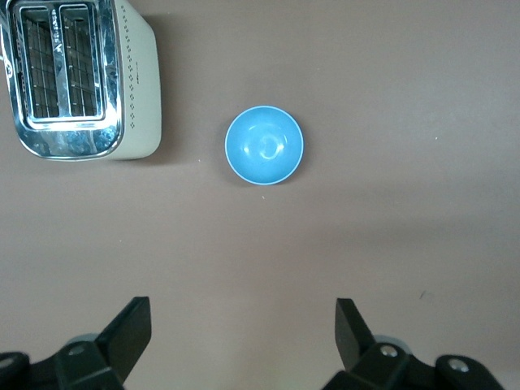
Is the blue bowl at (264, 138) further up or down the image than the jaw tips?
In the image, the blue bowl at (264, 138) appears further up.
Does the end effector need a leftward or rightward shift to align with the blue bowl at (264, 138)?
Easy: right.
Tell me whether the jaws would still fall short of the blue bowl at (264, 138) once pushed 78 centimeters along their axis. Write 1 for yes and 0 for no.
0
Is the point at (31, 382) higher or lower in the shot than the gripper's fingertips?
The point at (31, 382) is lower in the shot.
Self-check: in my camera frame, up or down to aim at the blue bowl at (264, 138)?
Up, as the camera sees it.
